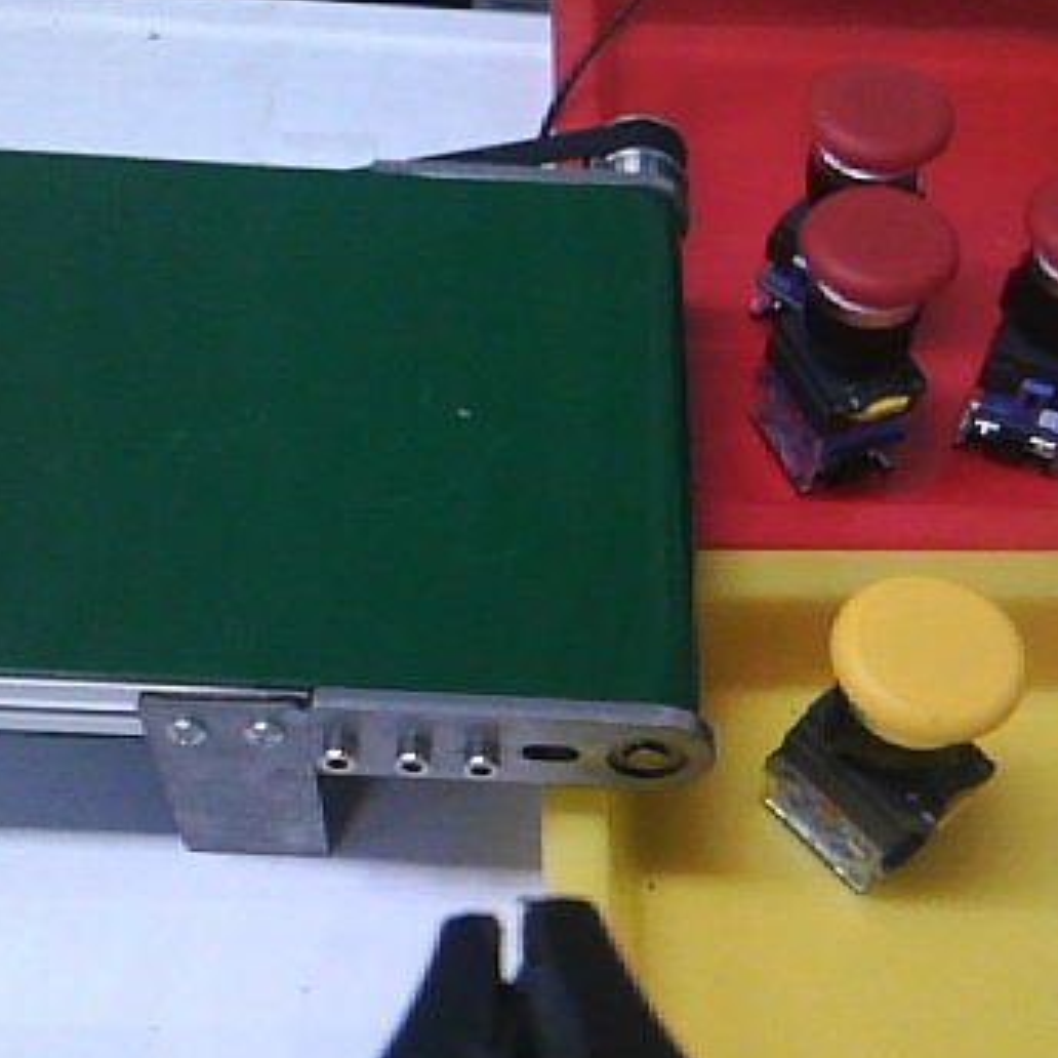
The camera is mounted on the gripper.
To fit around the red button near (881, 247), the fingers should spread 3.6 cm.
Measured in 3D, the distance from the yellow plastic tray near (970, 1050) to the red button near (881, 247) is 18.3 cm.
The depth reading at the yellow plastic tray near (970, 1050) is 32.9 cm.
